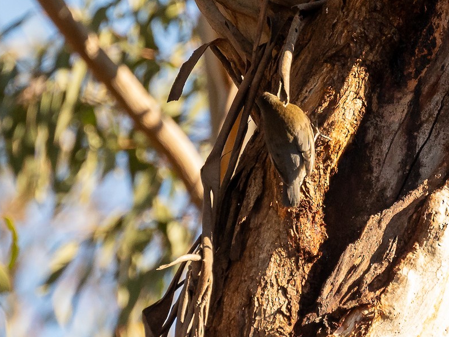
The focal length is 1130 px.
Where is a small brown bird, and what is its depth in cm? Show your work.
Position in the image: (287, 144)
Edges: (273, 95), (298, 204)
Apparent size = sqrt((298 - 273)^2 + (204 - 95)^2) = 112 px
Physical size ≈ 10.4 cm
Depth = focal length * physical size / apparent size = 1130 * 10.4 / 112 = 104.9 cm
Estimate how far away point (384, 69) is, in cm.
113.3
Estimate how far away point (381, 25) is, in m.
1.135
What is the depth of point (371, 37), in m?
1.132
